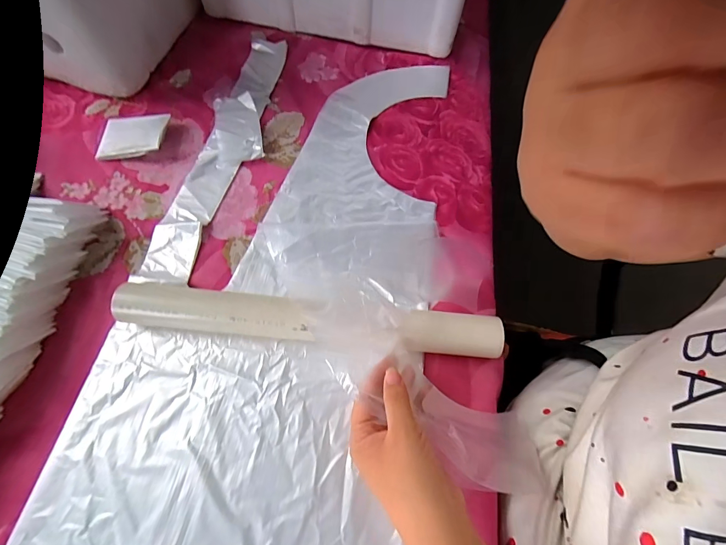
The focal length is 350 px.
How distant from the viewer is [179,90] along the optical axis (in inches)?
18.90

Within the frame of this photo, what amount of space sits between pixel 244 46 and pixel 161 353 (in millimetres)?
455

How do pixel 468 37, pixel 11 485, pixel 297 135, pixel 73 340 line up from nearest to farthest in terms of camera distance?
1. pixel 11 485
2. pixel 73 340
3. pixel 297 135
4. pixel 468 37

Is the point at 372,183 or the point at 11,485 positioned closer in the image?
the point at 11,485

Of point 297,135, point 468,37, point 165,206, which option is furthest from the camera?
point 468,37

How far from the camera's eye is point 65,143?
0.432 meters

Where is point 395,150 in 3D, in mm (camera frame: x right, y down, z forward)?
(43, -161, 461)

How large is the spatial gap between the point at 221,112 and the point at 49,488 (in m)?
0.427

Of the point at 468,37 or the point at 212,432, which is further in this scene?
the point at 468,37

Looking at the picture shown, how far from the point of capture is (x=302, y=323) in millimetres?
317

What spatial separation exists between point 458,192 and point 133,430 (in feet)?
1.384

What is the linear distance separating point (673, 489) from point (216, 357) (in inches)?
13.19

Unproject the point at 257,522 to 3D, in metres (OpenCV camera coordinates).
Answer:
(-0.085, 0.202, 0.282)

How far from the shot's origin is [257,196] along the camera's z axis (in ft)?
1.369

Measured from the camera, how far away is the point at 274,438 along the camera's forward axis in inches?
12.17

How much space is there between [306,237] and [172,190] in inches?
7.09

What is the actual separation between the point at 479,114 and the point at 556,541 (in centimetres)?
49.7

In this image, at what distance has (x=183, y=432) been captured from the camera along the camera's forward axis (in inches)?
12.16

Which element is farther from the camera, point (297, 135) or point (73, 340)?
point (297, 135)

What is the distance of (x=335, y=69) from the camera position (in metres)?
0.513

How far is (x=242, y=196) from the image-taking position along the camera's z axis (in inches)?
16.41

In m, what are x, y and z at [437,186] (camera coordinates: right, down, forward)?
(0.093, -0.107, 0.435)

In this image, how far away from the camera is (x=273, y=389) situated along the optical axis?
12.83 inches
